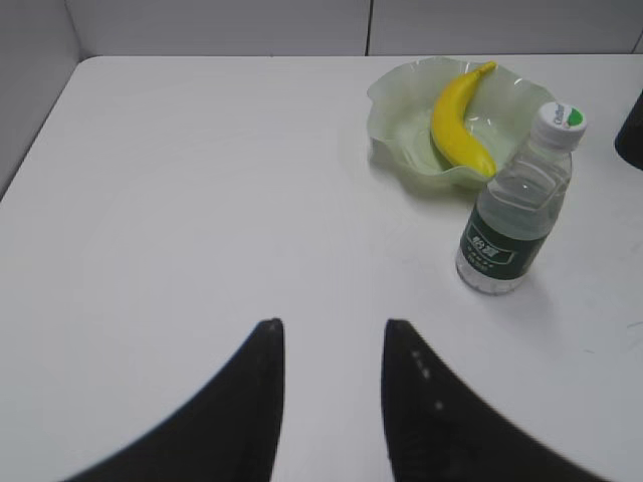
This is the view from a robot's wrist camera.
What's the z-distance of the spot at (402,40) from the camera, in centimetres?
69.7 centimetres
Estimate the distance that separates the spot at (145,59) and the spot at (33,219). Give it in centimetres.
31.0 centimetres
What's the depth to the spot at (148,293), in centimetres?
41.3 centimetres
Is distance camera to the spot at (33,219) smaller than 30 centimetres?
no
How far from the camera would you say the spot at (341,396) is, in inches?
13.8 inches
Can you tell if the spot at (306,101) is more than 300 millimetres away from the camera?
yes
